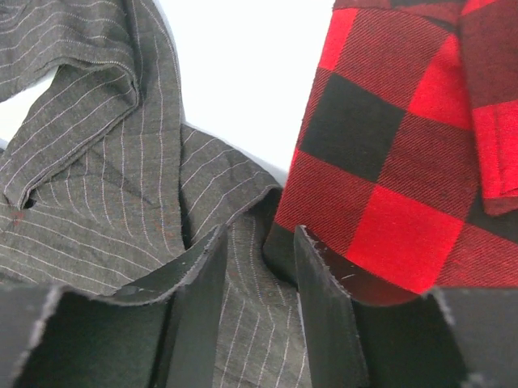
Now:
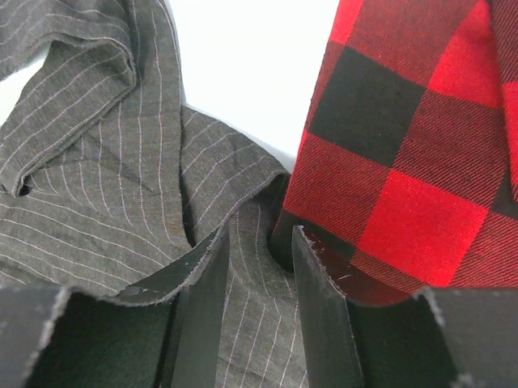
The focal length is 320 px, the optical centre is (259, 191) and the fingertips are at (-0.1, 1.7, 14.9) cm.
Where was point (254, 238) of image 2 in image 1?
[249, 249]
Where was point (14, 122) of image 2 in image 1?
[22, 139]
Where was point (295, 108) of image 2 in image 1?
[287, 127]
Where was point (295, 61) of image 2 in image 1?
[288, 84]
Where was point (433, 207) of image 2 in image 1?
[414, 219]
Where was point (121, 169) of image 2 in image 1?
[123, 183]
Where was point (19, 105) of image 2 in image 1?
[27, 123]
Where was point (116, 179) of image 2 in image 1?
[119, 193]
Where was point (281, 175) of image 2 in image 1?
[274, 189]
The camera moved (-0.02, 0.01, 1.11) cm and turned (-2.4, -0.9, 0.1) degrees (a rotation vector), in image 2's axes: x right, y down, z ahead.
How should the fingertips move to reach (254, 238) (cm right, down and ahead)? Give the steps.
In image 1: (249, 249)
Lens distortion: small
Corrected for the turn = (249, 249) rotated by (2.4, 0.9, -0.1) degrees = (254, 235)
Disparity in y = 235 - 238 = -3 px, too small to triangulate
Depth ≈ 17.2 cm
Right of the camera = (x - centre x) * depth / focal length = (254 - 259) * 17.2 / 320 = -0.3 cm
Down from the camera = (y - centre y) * depth / focal length = (238 - 191) * 17.2 / 320 = 2.5 cm
Offset = (right, down, depth) - fingertips = (-0.3, 2.5, 17.2) - (-0.1, 1.7, 14.9) = (-0.2, 0.8, 2.3) cm
Is that point where the fingertips would close? no
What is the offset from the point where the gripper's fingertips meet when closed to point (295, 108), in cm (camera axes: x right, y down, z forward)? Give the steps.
In image 1: (287, 127)
Lens distortion: small
Corrected for the turn = (287, 127) rotated by (2.4, 0.9, -0.1) degrees = (292, 113)
Disparity in y = 113 - 108 = 5 px, too small to triangulate
Depth ≈ 18.4 cm
Right of the camera = (x - centre x) * depth / focal length = (295 - 259) * 18.4 / 320 = 2.1 cm
Down from the camera = (y - centre y) * depth / focal length = (108 - 191) * 18.4 / 320 = -4.8 cm
Offset = (right, down, depth) - fingertips = (2.1, -4.8, 18.4) - (-0.1, 1.7, 14.9) = (2.2, -6.5, 3.5) cm
Is that point where the fingertips would close? no
